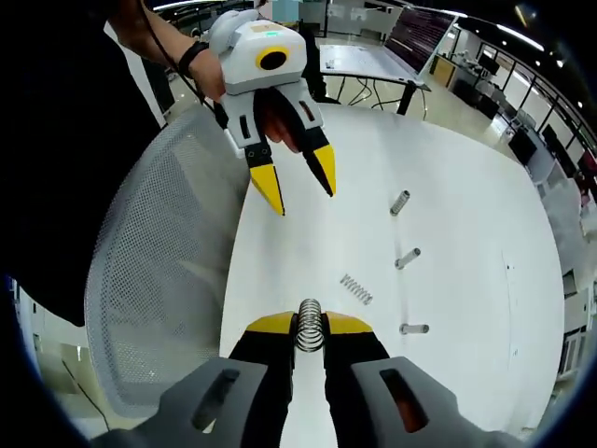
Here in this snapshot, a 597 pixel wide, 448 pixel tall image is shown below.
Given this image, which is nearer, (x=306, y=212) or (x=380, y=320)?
(x=380, y=320)

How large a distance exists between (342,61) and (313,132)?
0.420 meters

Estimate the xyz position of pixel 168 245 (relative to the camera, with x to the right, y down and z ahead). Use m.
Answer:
(-0.210, 0.026, 0.248)

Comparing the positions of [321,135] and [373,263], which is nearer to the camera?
[321,135]

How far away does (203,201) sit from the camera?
30.1 cm

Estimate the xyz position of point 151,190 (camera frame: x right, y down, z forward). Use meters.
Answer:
(-0.211, -0.051, 0.206)

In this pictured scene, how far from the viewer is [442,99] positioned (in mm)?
2334

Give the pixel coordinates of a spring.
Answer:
[309,335]

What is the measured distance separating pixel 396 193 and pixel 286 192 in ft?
0.677

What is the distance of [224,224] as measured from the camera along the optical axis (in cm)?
35.3

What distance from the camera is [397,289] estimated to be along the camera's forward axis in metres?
0.264

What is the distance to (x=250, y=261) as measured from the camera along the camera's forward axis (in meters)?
0.282

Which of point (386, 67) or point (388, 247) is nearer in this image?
point (388, 247)

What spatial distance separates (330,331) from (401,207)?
0.272m

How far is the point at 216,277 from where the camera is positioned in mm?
364

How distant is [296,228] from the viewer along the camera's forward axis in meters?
0.308

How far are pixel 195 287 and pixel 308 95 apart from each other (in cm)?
34.7

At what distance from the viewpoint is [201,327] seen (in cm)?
31.2
